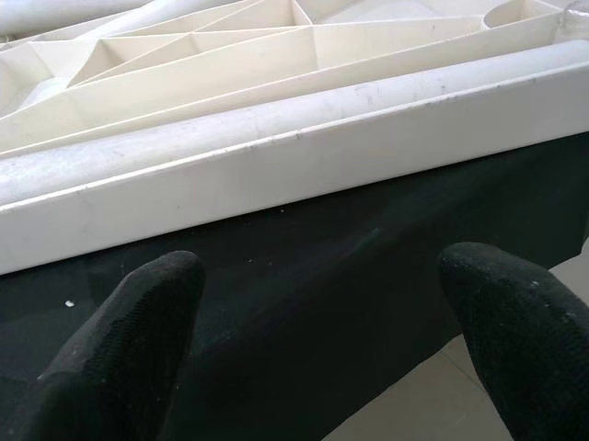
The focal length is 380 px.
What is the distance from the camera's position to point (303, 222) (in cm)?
16.9

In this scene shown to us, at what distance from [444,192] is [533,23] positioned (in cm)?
9.5

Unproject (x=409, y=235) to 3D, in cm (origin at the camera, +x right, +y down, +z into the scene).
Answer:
(4.8, 0.7, 16.1)

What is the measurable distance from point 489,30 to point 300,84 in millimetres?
95

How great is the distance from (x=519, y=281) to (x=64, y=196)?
6.71 inches

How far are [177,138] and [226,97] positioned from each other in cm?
3.6

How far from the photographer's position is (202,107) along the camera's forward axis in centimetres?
18.0

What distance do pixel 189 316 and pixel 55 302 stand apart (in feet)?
0.353

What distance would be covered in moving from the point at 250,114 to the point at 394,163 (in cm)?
6.7

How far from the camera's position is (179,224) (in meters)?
0.174

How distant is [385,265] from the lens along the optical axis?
6.36 inches

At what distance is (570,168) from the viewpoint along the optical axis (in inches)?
7.11

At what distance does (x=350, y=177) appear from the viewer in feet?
0.564

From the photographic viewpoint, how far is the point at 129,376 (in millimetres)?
62

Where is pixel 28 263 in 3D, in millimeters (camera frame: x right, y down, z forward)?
(-126, 20, 174)

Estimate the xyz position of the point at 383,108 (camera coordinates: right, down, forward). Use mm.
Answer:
(35, -46, 156)

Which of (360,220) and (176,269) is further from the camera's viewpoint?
(360,220)

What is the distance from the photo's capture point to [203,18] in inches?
12.26

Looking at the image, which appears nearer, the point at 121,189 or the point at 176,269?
the point at 176,269

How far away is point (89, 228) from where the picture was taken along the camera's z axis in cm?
17.0

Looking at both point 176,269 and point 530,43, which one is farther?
point 530,43
